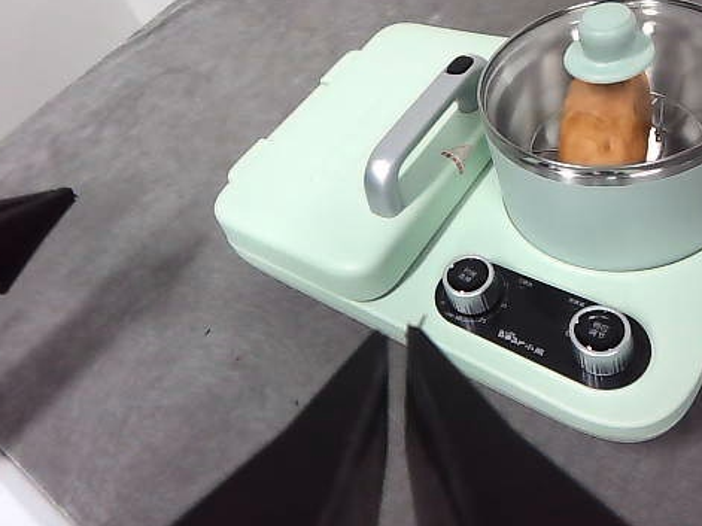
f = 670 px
Q1. Roughly how far is the lid at (294, 212) from the green knob at (611, 52) in the actual scene?
A1. 23.8 cm

Q2. the green knob at (611, 52), width
A2. 4.2 cm

Q3. How far is the lid at (294, 212) from me, looking through this camera?
A3. 47.9 cm

